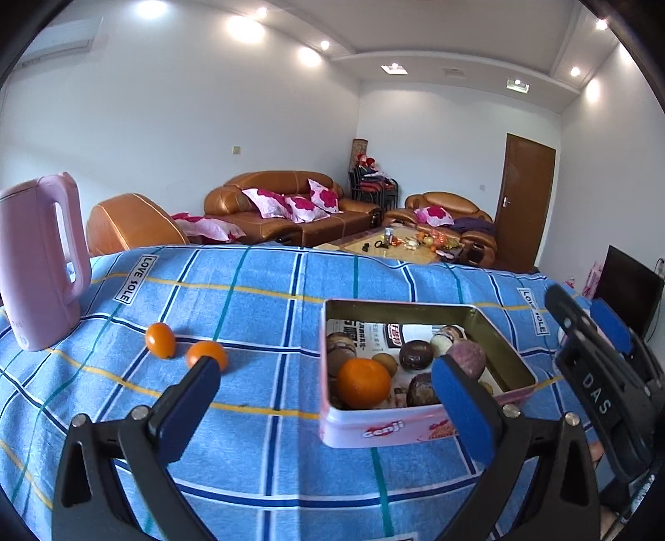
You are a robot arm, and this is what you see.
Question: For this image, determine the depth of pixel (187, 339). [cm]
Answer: roughly 25.0 centimeters

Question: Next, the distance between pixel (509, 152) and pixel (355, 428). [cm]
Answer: roughly 444.1 centimeters

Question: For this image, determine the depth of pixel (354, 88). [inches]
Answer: roughly 137.5 inches

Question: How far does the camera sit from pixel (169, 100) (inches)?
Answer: roughly 58.6 inches

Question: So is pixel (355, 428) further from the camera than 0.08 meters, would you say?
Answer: yes

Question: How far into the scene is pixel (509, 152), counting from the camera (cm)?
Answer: roughly 277.9 centimeters

